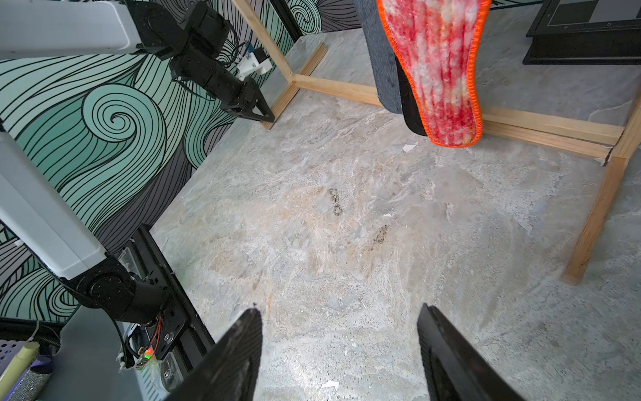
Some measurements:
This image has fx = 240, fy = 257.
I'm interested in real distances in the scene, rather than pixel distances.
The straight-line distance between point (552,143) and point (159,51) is 59.6 cm.
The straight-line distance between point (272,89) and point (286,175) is 35.1 cm.
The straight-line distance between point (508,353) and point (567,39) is 36.7 cm.
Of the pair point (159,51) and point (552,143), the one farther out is point (159,51).
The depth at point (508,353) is 21.4 cm.
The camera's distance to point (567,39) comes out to 29.4 cm.
